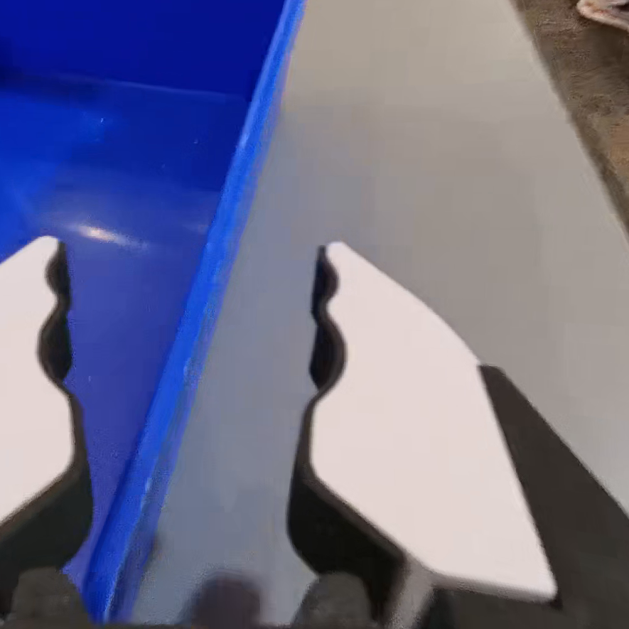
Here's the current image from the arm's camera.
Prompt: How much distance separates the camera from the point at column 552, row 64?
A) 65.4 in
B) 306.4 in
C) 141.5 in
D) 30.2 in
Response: A)

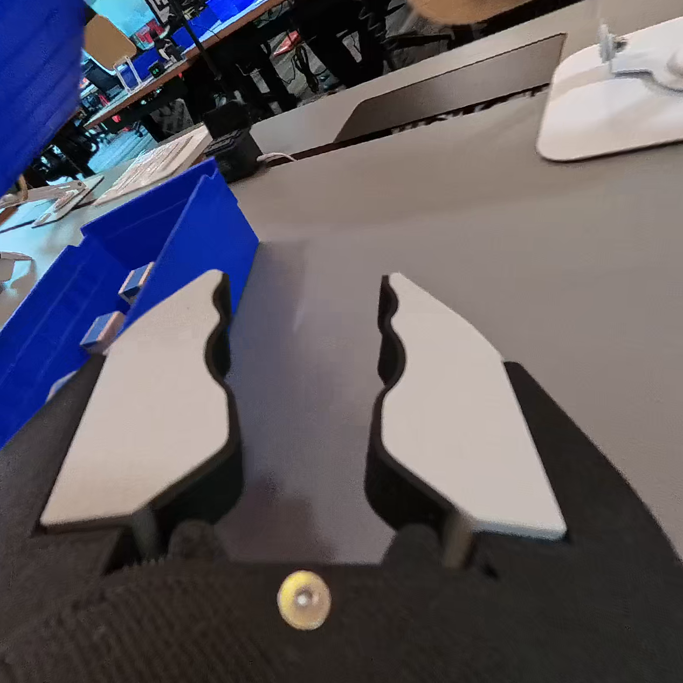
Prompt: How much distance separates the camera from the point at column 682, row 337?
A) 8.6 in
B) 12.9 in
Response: A)

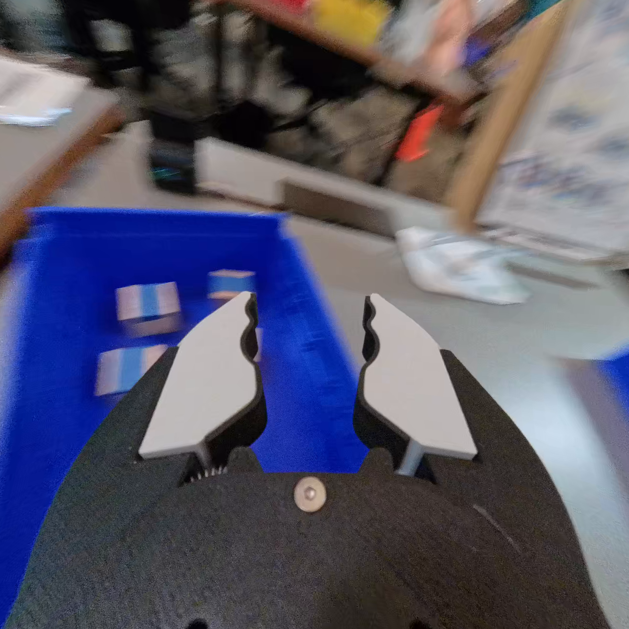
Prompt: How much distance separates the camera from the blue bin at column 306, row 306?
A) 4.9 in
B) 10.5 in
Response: B)

